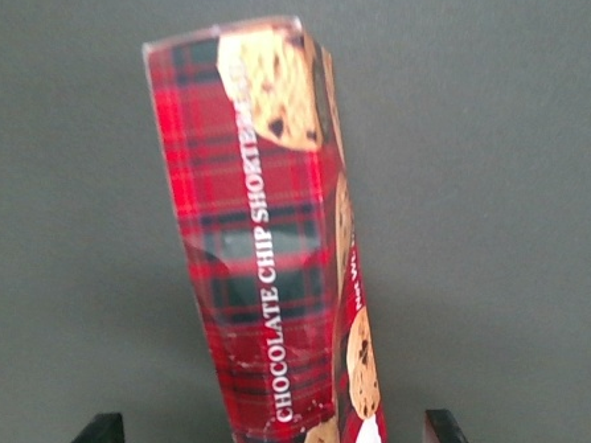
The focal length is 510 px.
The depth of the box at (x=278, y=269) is 11.8 centimetres.
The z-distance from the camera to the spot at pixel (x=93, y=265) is 19.6 centimetres.
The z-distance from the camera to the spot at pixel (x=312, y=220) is 11.8 centimetres.
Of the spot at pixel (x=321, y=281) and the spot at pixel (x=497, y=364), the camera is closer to the spot at pixel (x=321, y=281).
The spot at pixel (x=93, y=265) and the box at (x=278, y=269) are 10.7 centimetres apart.
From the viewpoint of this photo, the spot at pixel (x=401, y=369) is 19.2 centimetres away.
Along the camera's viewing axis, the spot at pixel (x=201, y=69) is 11.2 centimetres out.
